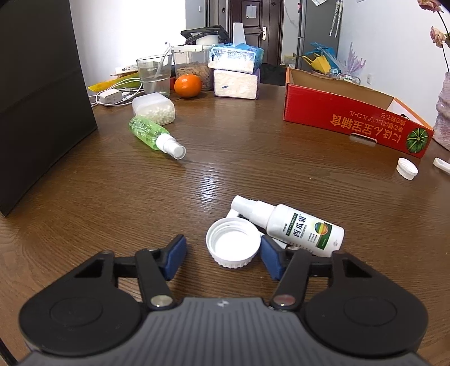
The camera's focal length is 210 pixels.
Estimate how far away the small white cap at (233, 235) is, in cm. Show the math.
Physical span ≈ 3.8 cm
Endpoints: (233, 217), (233, 268)
Apparent span = 268 − 217 = 51 px
Depth = focal length × physical span / apparent span = 210 × 3.8 / 51 = 15.6 cm
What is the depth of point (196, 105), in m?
0.413
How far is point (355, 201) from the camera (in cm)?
20.4
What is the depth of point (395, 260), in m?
0.143
